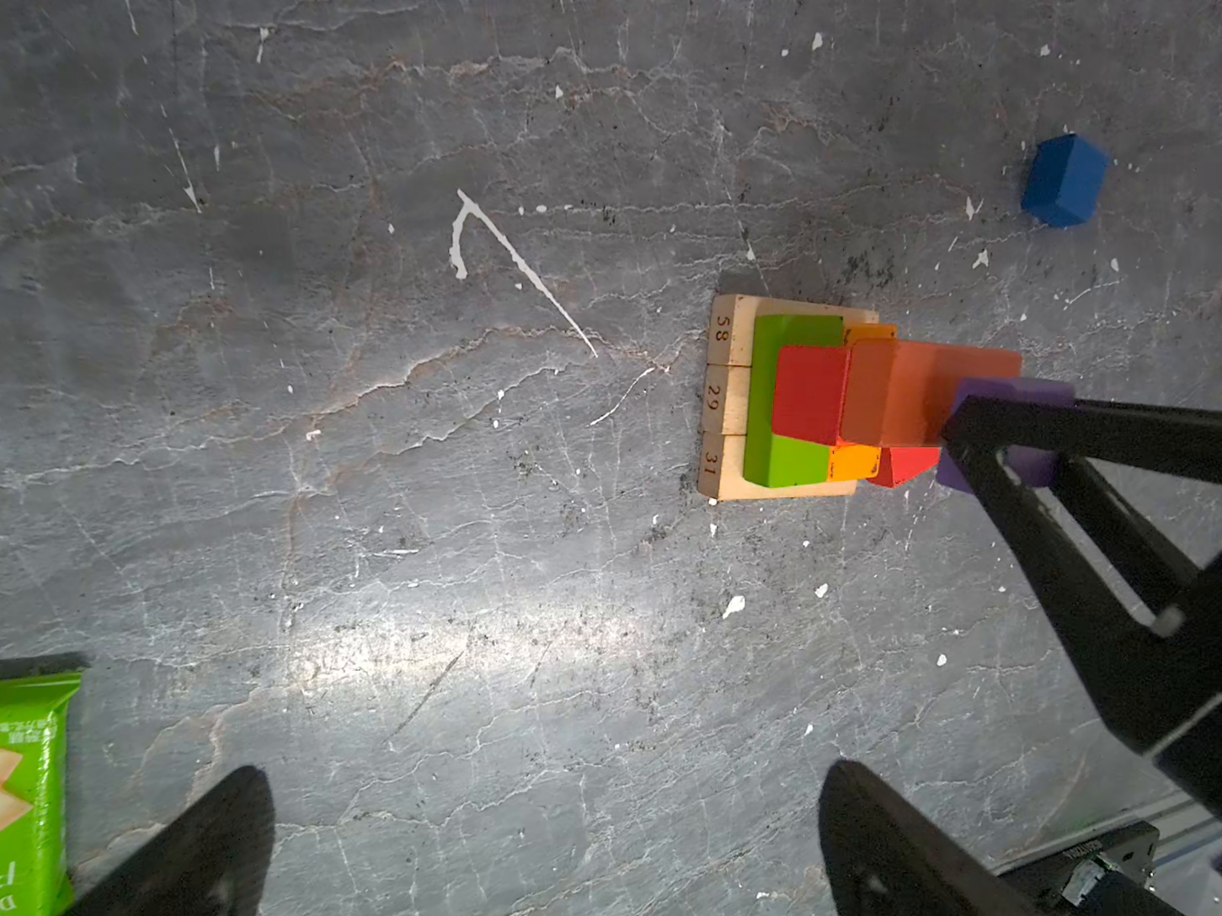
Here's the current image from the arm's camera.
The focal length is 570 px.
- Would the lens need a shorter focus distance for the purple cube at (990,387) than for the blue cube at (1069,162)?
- Yes
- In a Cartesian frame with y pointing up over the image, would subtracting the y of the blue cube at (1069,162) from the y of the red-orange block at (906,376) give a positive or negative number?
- Negative
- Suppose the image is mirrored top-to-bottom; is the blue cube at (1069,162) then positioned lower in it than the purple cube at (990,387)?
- Yes
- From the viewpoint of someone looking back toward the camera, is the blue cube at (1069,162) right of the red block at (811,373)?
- No
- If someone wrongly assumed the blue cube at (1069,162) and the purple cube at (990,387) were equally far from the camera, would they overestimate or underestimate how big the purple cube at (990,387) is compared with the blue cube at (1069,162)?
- Overestimate
